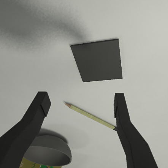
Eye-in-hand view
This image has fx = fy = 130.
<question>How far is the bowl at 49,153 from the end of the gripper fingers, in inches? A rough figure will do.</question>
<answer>14</answer>
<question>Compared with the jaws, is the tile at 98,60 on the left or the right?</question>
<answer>right</answer>
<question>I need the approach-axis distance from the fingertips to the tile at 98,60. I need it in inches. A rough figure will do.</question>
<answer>3</answer>
